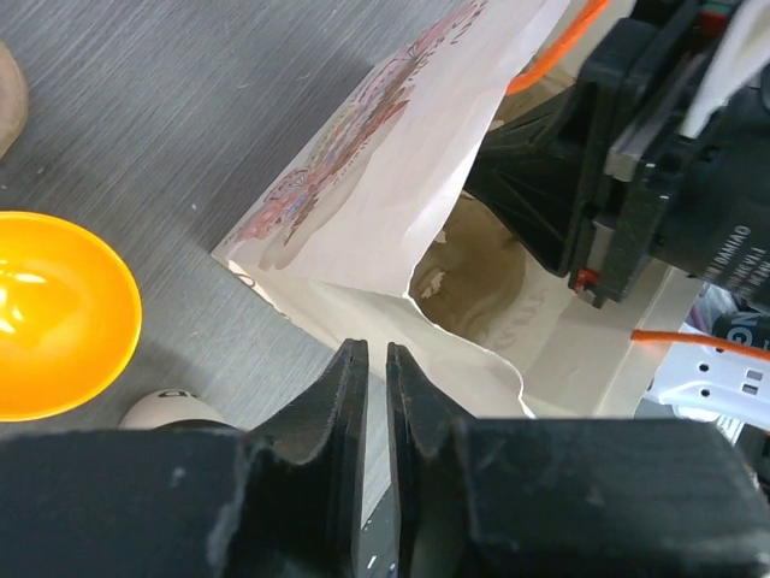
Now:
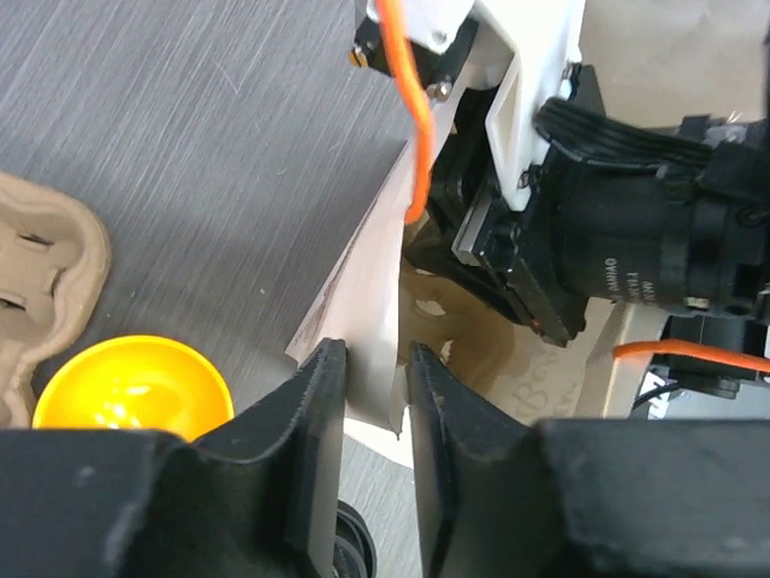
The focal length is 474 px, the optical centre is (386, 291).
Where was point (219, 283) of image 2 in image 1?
[147, 185]
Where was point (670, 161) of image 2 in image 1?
moved
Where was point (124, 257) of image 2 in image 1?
[39, 124]
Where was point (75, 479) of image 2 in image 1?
on the gripper
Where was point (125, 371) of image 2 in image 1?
[17, 253]
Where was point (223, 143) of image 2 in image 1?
[184, 34]
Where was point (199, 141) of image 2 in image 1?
[157, 22]
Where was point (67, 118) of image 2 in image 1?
out of view
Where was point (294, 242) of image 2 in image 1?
[239, 163]
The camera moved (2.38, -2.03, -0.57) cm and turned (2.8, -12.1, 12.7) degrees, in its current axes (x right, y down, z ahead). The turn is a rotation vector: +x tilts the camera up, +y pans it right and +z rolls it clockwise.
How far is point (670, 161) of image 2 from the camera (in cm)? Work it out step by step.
In image 1: it moved, so can't triangulate
Depth ≈ 12.5 cm
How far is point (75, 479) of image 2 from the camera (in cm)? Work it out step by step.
In image 1: it moves with the camera, so can't triangulate
Depth ≈ 3.1 cm
